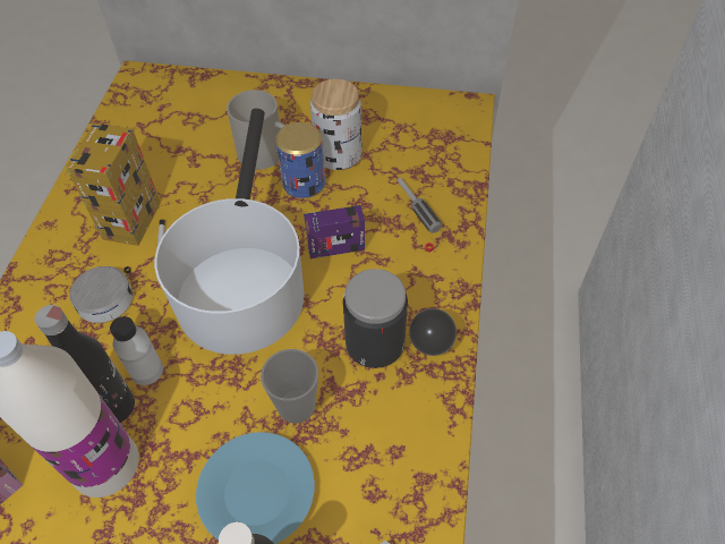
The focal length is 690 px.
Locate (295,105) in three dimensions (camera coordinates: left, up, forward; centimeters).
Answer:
(12.8, 31.4, 130.5)

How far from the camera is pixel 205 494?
860mm

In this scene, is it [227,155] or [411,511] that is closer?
[411,511]

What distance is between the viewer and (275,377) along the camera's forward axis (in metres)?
0.912

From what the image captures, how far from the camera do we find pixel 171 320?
102.9 cm

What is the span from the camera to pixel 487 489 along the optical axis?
4.957 ft

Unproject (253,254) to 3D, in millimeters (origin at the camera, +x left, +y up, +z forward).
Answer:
(173, 28, 1094)

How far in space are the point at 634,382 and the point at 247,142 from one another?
79.7 cm

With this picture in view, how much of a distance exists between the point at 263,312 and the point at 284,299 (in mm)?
37

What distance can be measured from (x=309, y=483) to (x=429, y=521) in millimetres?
156

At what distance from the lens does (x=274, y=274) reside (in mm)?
1070

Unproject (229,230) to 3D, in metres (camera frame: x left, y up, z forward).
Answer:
(0.206, 0.064, 1.065)

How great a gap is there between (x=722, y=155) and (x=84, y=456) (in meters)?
0.919

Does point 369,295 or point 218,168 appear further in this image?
point 218,168

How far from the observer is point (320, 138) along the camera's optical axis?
1096 millimetres

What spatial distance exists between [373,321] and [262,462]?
23.5 cm

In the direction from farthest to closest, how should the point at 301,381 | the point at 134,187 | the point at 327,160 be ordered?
the point at 327,160 → the point at 134,187 → the point at 301,381

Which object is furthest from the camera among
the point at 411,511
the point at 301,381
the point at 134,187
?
the point at 134,187

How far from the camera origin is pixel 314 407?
0.931 metres

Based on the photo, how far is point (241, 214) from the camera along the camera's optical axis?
103.9 cm

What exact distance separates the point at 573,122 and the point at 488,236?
1.827 ft

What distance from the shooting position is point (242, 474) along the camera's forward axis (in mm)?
886

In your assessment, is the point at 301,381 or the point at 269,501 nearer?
the point at 269,501
